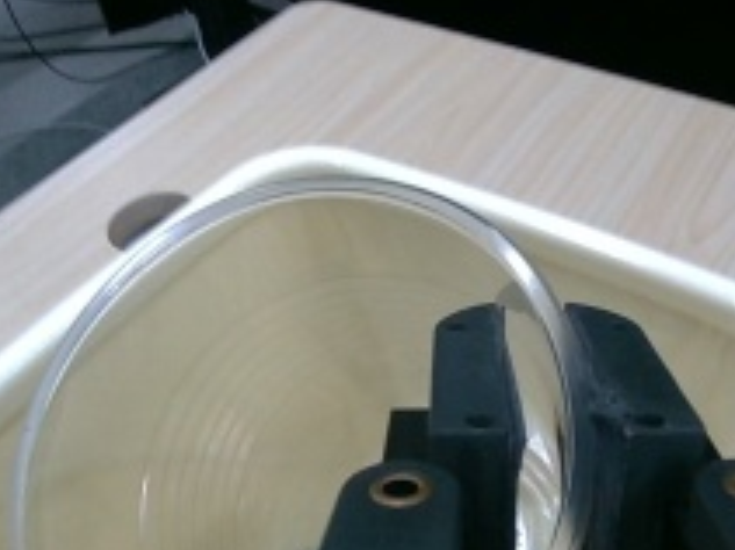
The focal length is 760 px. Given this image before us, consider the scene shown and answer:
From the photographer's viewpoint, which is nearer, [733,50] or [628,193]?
[628,193]

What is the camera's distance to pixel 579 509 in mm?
82

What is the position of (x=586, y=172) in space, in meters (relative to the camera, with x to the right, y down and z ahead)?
(0.127, -0.059, 0.428)

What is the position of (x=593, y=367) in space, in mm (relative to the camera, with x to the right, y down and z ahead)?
(28, 11, 90)

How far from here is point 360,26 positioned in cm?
56.8

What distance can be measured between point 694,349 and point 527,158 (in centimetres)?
27.8

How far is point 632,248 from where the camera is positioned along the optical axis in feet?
0.581

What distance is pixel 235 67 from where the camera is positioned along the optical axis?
1.795 feet

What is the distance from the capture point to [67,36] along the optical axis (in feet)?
6.568

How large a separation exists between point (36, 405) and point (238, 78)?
1.306 ft

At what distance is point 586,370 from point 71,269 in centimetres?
37.6

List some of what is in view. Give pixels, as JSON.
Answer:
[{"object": "clear bowl", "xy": [259, 409]}]

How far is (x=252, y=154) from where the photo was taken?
0.472 metres

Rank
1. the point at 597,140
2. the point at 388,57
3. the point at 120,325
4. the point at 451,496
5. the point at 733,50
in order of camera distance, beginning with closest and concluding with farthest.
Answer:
the point at 451,496
the point at 120,325
the point at 597,140
the point at 388,57
the point at 733,50

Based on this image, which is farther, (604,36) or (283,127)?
(604,36)

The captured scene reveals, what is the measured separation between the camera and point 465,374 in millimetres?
90

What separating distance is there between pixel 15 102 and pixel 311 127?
1.546m

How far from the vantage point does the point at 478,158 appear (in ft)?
1.465
